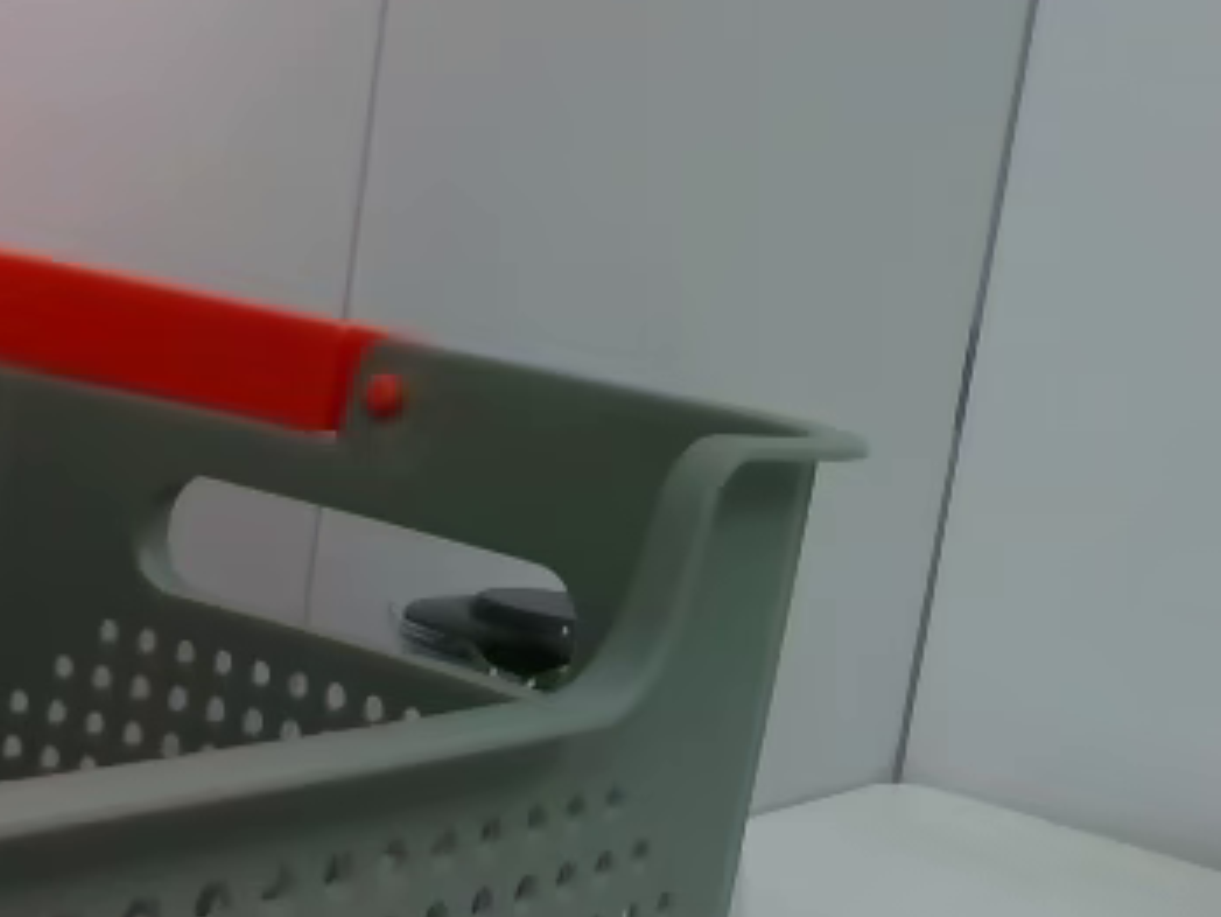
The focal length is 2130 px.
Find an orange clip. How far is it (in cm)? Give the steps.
Position in the image: (36, 302)
Opposite edges: (33, 368), (51, 261)
Apparent span = sqrt((51 - 33)^2 + (368 - 261)^2) = 109 px
Actual span: about 2.3 cm
Distance from the camera = focal length * actual span / apparent span = 2130 * 2.3 / 109 = 44.9 cm
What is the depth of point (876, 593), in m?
0.92
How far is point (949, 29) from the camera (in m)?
0.86
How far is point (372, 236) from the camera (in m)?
0.60
